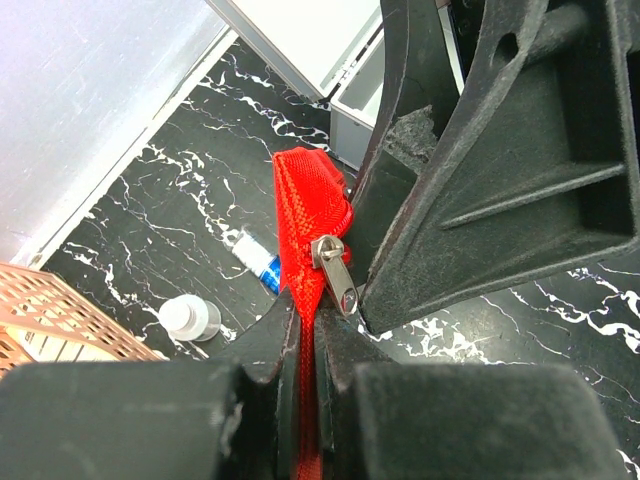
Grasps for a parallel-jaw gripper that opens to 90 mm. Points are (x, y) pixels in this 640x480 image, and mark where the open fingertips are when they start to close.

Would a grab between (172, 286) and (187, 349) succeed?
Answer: Yes

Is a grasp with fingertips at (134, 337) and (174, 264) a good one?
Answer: No

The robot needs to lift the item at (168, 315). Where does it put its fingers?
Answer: [[186, 348], [188, 284]]

